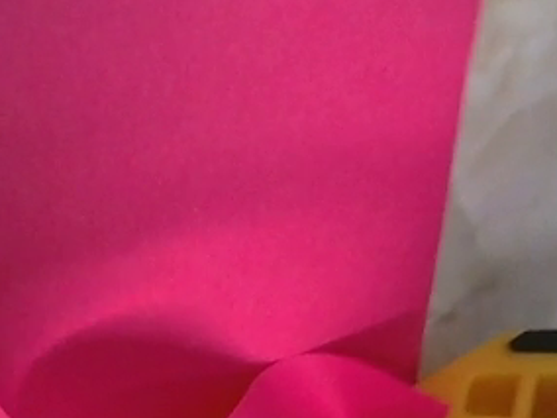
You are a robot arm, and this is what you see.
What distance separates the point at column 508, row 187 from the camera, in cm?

Looks like 17.2 centimetres.

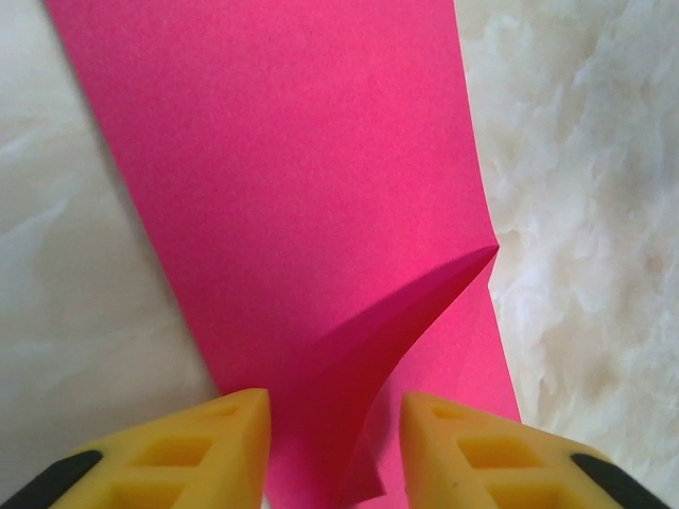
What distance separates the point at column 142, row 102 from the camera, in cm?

Looks like 8.1 centimetres.

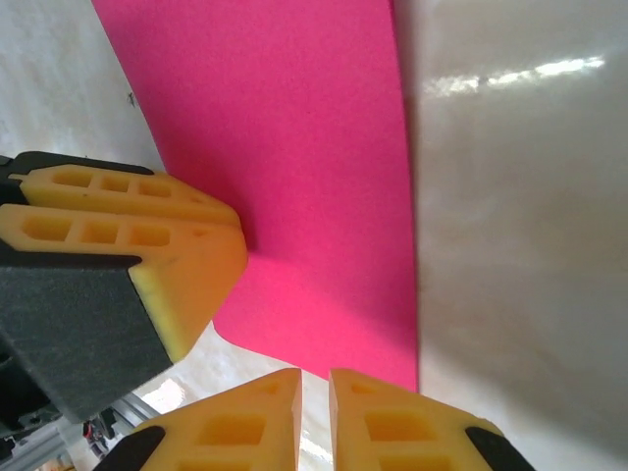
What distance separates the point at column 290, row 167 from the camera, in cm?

Looks like 10.7 centimetres.

